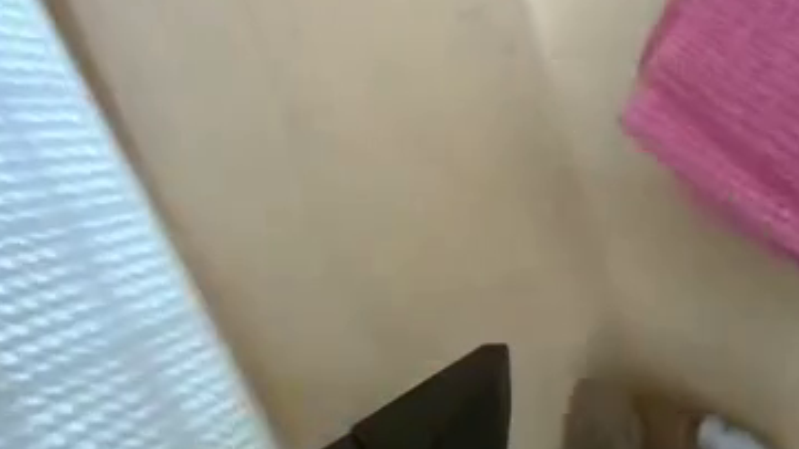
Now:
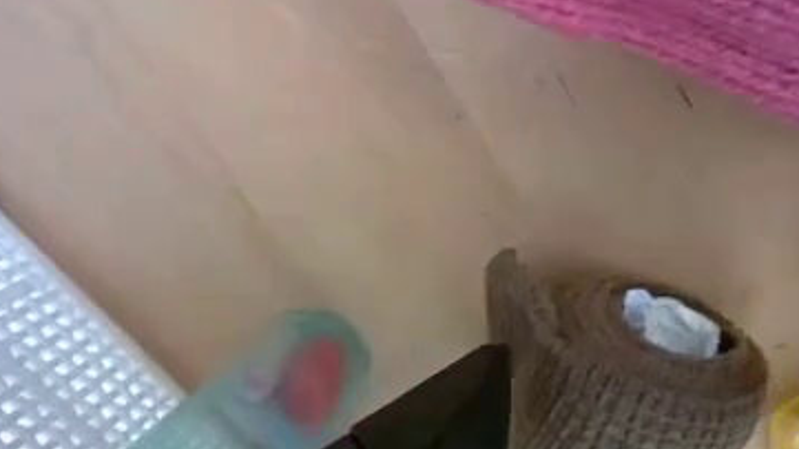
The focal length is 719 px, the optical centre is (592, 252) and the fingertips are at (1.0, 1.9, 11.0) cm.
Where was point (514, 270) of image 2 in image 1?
[609, 396]
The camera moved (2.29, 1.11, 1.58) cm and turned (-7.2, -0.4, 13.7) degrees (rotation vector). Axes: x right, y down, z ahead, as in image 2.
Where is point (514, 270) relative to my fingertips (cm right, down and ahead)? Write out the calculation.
Match in image 1: (609, 396)
Lens distortion: small
With the camera's turn undone = (609, 396) rotated by (7.2, 0.4, -13.7) degrees = (636, 296)
Disparity in x = 636 - 514 = 122 px
Pixels from centre = 636 - 592 = 44 px
Depth = (focal length * move right - pixels from centre * move ahead) / disparity = (719 * 2.29 - 44 * 1.58) / 122 = (1646.51 - 69.52) / 122 = 1576.99 / 122 = 12.9 cm
Right of the camera = (x - centre x) * depth / focal length = (514 - 592) * 12.9 / 719 = -1.4 cm
Down from the camera = (y - centre y) * depth / focal length = (270 - 252) * 12.9 / 719 = 0.3 cm
Offset = (right, down, depth) - fingertips = (-1.4, 0.3, 12.9) - (1.0, 1.9, 11.0) = (-2.4, -1.6, 1.9) cm
Would the fingertips close on that exact spot? no
